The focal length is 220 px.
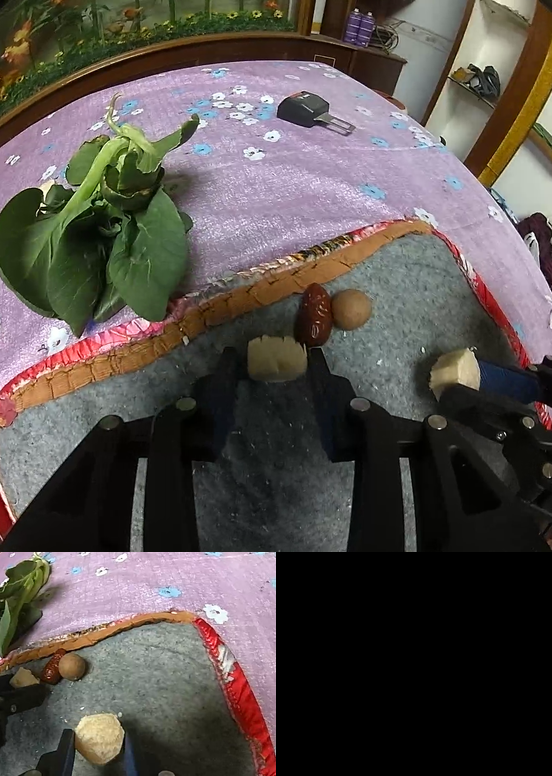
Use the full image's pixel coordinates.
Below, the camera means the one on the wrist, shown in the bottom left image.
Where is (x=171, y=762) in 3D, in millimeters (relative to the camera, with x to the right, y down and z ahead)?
(23, 60, 123)

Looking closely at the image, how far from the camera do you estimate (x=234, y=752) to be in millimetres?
116

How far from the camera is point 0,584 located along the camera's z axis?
1.194ft

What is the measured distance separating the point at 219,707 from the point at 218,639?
0.051 metres

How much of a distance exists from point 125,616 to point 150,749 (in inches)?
4.79

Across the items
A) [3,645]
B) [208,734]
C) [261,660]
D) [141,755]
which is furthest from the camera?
[3,645]

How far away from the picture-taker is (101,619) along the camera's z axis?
200mm

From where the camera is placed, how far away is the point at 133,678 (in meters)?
0.161

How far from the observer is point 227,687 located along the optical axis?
0.138 metres

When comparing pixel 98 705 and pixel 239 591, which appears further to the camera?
pixel 239 591

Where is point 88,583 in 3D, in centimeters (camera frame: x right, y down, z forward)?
(-6.0, -10.4, 25.7)

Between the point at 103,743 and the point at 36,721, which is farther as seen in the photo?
the point at 36,721

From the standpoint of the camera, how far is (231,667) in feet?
0.468

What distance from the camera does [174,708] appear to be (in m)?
0.141

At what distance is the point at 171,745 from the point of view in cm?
12.8

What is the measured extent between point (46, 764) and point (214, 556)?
277mm

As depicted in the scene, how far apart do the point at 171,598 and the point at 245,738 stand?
14.6 centimetres

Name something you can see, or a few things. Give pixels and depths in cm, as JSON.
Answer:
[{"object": "chunk", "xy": [24, 678], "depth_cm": 16.5}]
